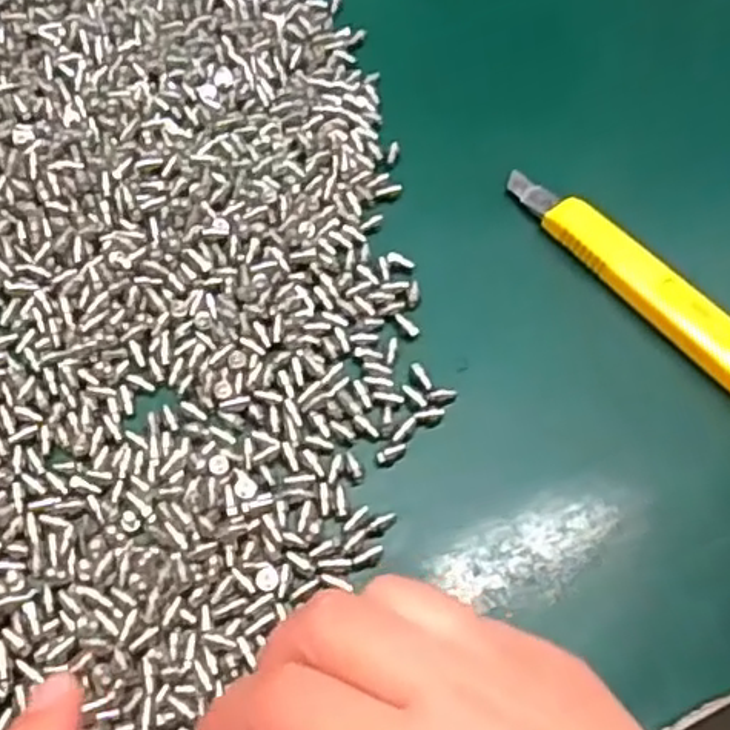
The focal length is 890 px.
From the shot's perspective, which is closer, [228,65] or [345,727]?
[345,727]

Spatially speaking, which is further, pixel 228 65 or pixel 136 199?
pixel 228 65

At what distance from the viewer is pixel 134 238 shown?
298mm

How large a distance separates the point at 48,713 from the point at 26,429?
10.8 centimetres

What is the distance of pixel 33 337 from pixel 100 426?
0.042 m

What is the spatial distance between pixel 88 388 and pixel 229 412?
0.047 meters

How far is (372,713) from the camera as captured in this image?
19.9 cm

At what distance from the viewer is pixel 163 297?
301mm

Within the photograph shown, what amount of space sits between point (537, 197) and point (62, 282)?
0.175 m

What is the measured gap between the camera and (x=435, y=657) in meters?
0.212

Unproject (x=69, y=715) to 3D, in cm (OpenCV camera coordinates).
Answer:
(-6.5, 7.7, 19.1)

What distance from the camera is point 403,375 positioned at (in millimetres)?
301

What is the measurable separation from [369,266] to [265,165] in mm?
55

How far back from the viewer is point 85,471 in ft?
0.878

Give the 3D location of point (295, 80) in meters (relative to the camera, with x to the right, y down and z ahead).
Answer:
(-0.028, -0.113, 0.353)

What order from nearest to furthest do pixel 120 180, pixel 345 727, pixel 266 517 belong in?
pixel 345 727 < pixel 266 517 < pixel 120 180

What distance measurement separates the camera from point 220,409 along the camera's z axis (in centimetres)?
28.5

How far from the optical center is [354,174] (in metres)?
0.339

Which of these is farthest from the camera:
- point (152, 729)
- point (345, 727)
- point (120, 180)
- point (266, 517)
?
point (120, 180)

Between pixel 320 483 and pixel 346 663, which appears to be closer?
pixel 346 663

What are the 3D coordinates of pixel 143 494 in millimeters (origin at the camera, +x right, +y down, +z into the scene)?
(-67, 39, 263)

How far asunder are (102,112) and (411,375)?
5.86 inches

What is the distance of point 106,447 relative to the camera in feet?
0.901
